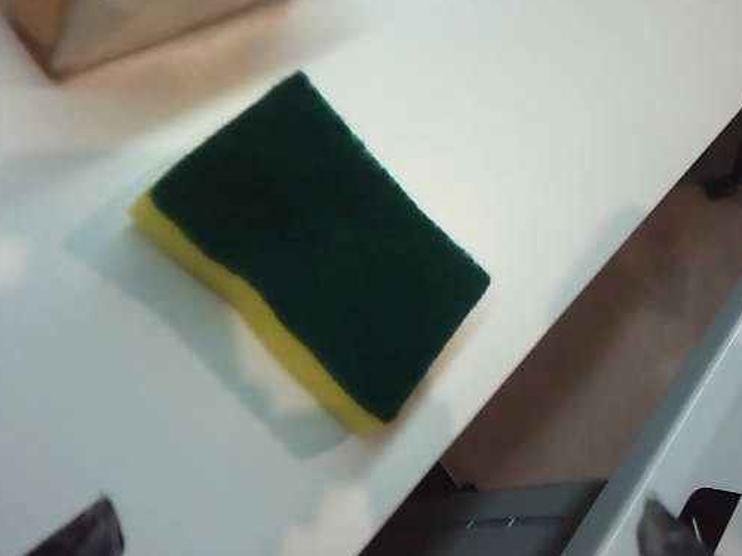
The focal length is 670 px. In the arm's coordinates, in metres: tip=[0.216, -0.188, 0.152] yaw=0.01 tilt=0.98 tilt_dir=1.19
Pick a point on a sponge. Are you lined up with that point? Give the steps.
Sponge: at (279, 212)
Going straight down, the gripper lands at: (191, 519)
Gap right in the image: about 0.007 m
Gap up in the image: about 0.090 m
Image right, in the arm's axes = (cos(yaw), sin(yaw)) = (cos(0.01), sin(0.01)) = (1.000, 0.010)
Image up, in the arm's axes = (-sin(yaw), cos(yaw)) = (-0.010, 1.000)
Move = gap right * image right + gap up * image up = 0.007 * (1.000, 0.010) + 0.090 * (-0.010, 1.000) = (0.006, 0.090) m
Target = tip + move = (0.216, -0.188) + (0.006, 0.090) = (0.222, -0.098) m
Length of the move = sqrt(0.006^2 + 0.090^2) = 0.090 m
Lined up (within 0.02 m)? 0.090 >= 0.02, so no
